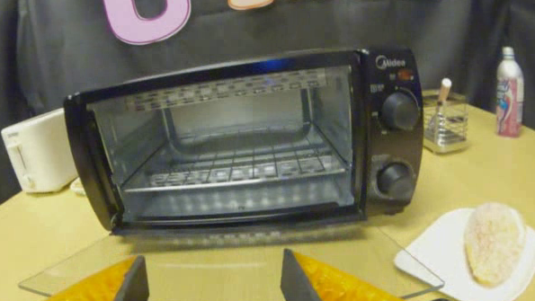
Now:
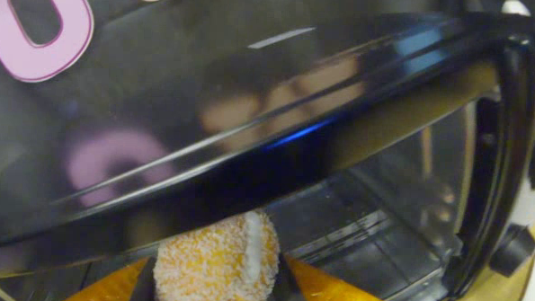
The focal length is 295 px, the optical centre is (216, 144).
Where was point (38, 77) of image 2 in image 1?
[135, 41]
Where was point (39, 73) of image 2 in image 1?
[137, 38]
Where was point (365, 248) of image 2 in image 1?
[321, 179]
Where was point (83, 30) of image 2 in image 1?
[180, 17]
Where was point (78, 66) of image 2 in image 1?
[169, 41]
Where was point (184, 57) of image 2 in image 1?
[248, 55]
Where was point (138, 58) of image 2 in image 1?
[215, 47]
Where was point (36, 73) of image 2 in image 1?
[135, 38]
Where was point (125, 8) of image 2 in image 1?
[216, 9]
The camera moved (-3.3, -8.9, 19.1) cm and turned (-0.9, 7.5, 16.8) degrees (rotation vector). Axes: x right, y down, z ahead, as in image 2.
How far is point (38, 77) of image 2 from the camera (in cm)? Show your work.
Match in image 1: (135, 41)
Lens distortion: too large to triangulate
Estimated depth: about 55.5 cm
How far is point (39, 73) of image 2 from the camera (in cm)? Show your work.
Match in image 1: (137, 38)
Lens distortion: too large to triangulate
Estimated depth: about 55.1 cm
